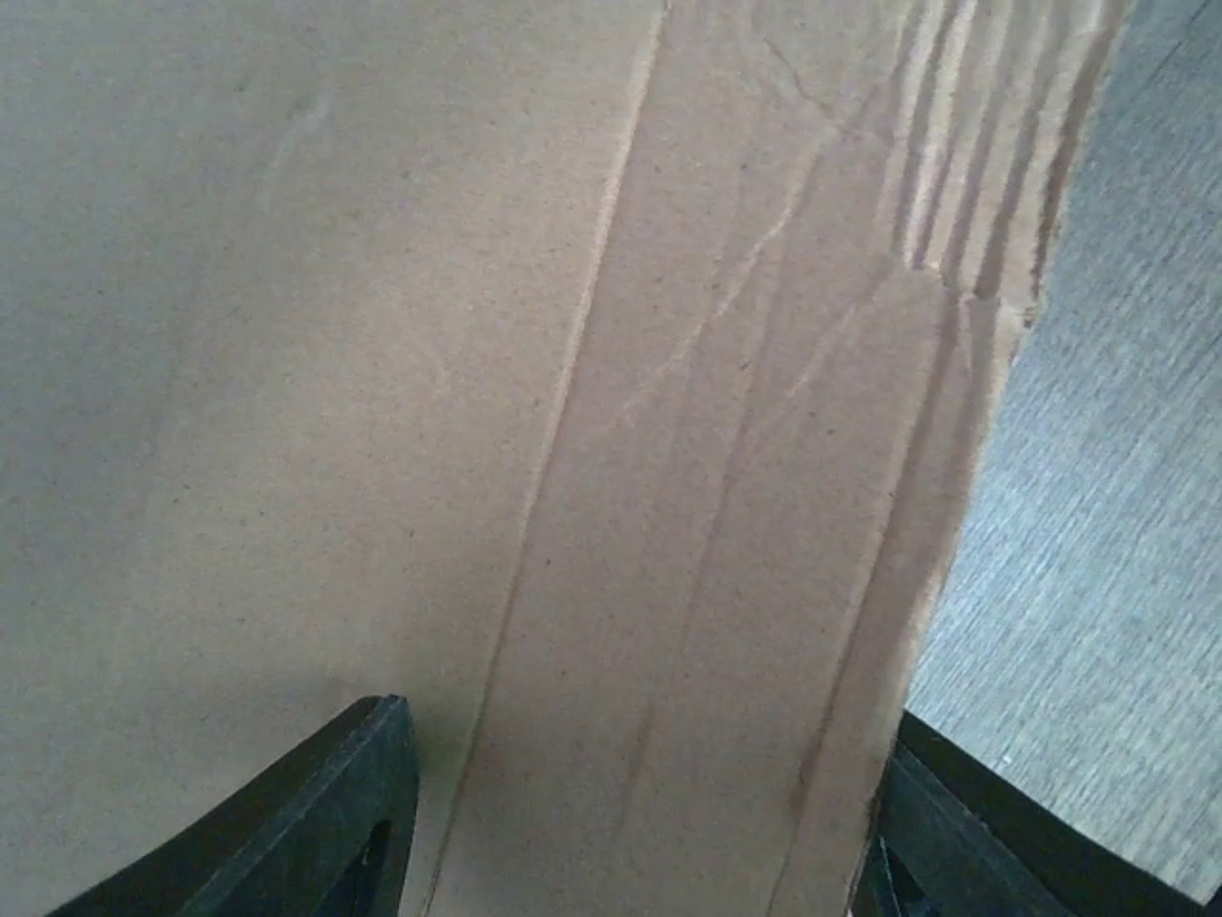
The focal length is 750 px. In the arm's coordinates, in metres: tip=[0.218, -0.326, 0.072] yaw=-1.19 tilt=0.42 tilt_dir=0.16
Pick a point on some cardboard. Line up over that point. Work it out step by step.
Cardboard: pixel (516, 363)
Where the gripper would land: (623, 737)
Gap right in the image ≈ -0.012 m
Gap up in the image ≈ 0.048 m
Image right, in the arm's axes = (cos(yaw), sin(yaw)) = (cos(-1.19), sin(-1.19)) = (0.372, -0.928)
Image up, in the arm's axes = (-sin(yaw), cos(yaw)) = (0.928, 0.372)
Move = gap right * image right + gap up * image up = -0.012 * (0.372, -0.928) + 0.048 * (0.928, 0.372) = (0.040, 0.029) m
Goal = tip + move = (0.218, -0.326) + (0.040, 0.029) = (0.258, -0.297) m
Distance to move = sqrt(0.040^2 + 0.029^2) = 0.049 m
Already lined up (within 0.02 m)? 0.049 >= 0.02, so no
